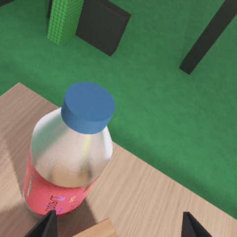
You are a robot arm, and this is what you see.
Cam-frame fingertip up/down to face the bottle = up
the bottle along-axis offset from the fingertips (meters) = 0.028
L/R of the bottle w.r.t. gripper = left
